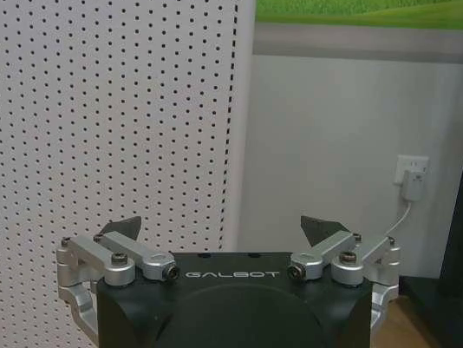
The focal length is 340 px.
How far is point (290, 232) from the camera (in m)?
1.049
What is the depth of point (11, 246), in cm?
52.2
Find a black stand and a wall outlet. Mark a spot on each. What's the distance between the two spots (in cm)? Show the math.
Black stand: at (446, 300), depth: about 89.0 cm
Wall outlet: at (414, 163), depth: about 96.6 cm
Offset across the image: about 35.8 cm
Depth offset = 96.6 - 89.0 = 7.6 cm
Straight-line distance = sqrt(offset across the image^2 + depth offset^2) = sqrt(35.8^2 + 7.6^2) = 36.6 cm
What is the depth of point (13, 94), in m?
0.469
